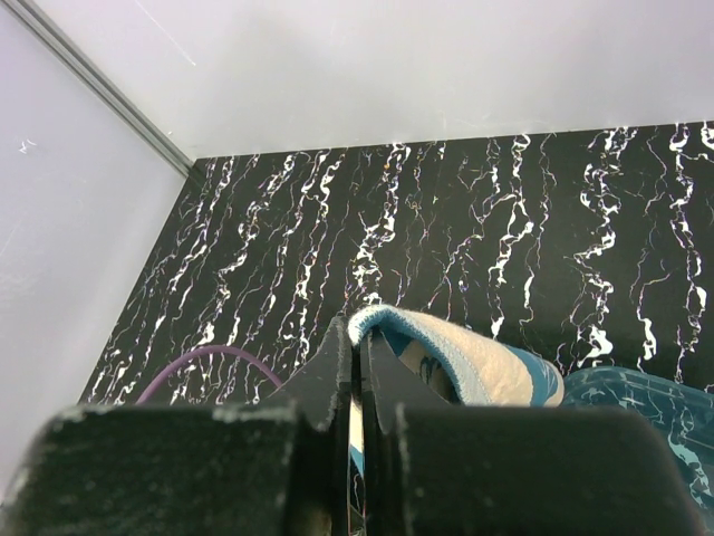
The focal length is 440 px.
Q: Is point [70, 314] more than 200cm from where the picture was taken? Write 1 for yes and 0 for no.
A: 0
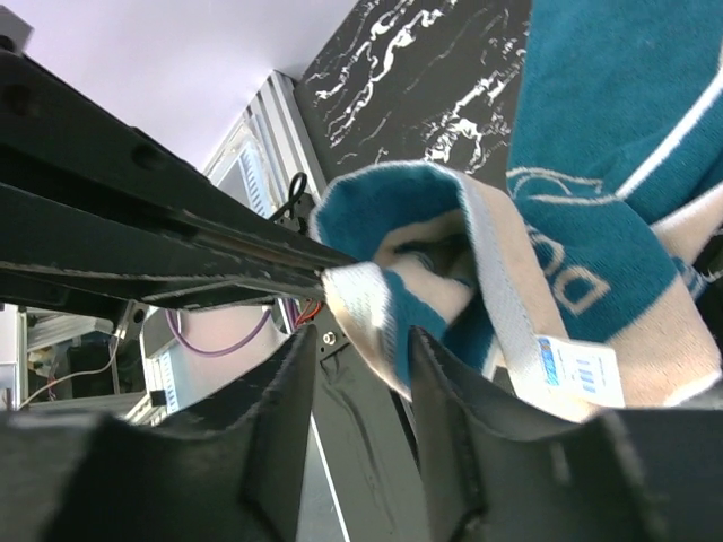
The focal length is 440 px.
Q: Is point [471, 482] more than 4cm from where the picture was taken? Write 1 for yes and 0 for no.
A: 1
